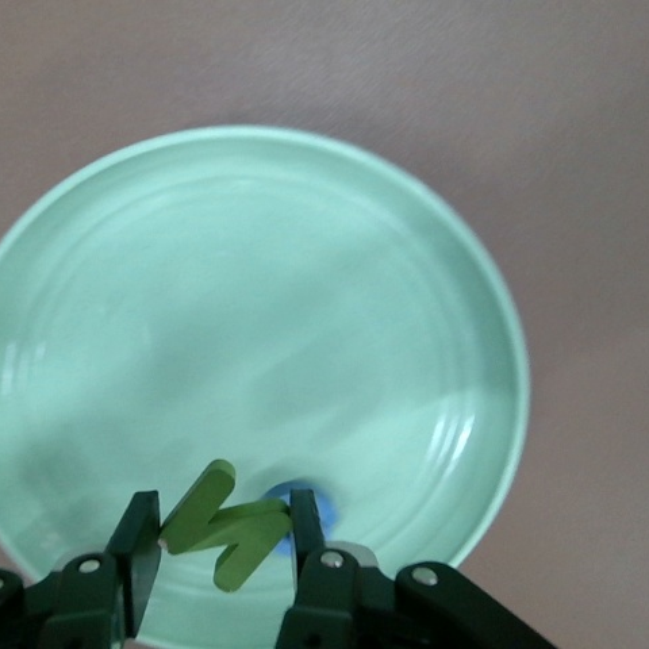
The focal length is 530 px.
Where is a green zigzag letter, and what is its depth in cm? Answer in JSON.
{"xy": [223, 527], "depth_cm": 14.7}
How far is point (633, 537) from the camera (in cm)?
22.4
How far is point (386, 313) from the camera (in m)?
0.192
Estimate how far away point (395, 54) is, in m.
0.173
